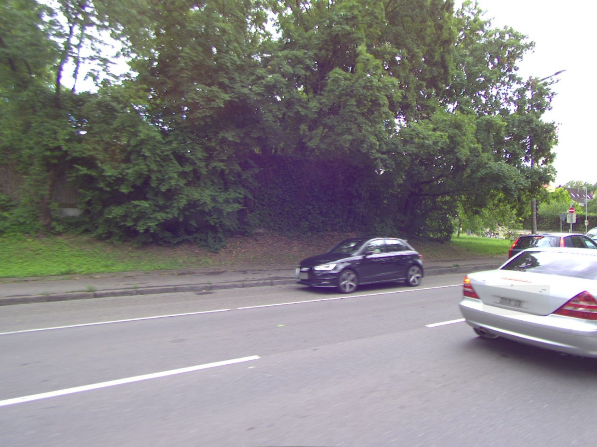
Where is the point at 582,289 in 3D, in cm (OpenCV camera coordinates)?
(286, 64, 370)

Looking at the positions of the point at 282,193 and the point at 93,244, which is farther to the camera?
the point at 282,193

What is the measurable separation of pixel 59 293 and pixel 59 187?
677 centimetres

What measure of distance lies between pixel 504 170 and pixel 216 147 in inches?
522

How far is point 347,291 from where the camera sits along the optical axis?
892cm

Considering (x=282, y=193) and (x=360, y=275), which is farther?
(x=282, y=193)

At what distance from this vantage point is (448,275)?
12.6m

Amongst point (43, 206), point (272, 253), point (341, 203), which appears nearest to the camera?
point (43, 206)

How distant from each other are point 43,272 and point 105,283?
228 cm

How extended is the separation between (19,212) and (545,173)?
23.3 m

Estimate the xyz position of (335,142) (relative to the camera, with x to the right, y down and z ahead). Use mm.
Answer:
(1230, -2608, 12306)

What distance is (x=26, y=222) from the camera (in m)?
12.3

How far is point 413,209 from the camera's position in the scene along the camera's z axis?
26969 millimetres

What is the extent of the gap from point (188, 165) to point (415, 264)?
7992 mm

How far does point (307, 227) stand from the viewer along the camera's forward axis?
57.9 feet

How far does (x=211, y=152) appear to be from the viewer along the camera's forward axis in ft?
42.2

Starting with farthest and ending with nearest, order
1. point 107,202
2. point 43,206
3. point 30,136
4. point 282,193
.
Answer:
point 282,193
point 107,202
point 43,206
point 30,136

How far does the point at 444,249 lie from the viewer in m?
20.9

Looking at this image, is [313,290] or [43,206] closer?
[313,290]

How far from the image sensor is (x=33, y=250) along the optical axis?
11493 millimetres

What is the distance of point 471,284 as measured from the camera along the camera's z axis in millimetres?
4586

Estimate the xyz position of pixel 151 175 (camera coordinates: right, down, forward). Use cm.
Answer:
(-484, -151, 1209)

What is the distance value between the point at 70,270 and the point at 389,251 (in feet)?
30.0
